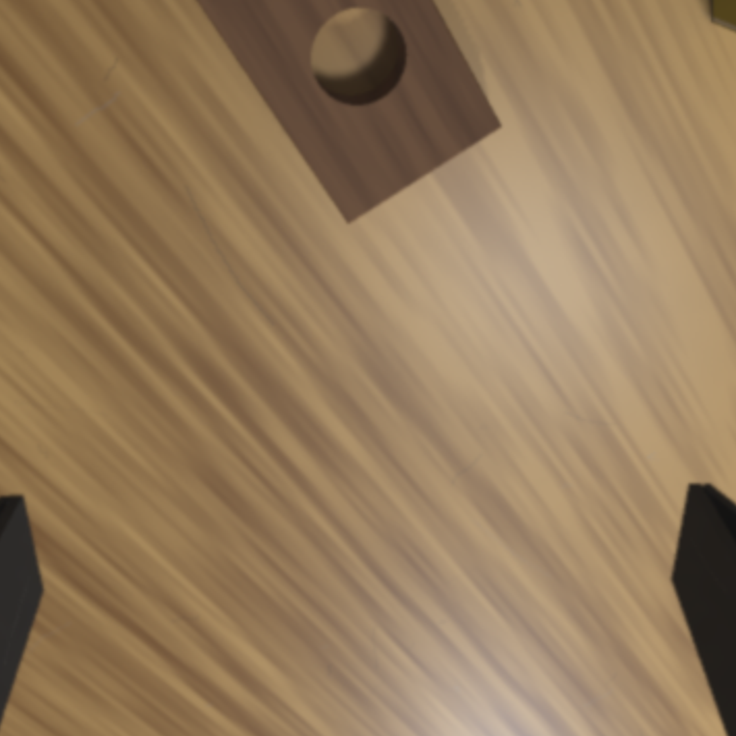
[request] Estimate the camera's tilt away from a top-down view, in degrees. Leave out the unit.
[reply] 32
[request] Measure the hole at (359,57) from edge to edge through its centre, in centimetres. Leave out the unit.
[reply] 2.2
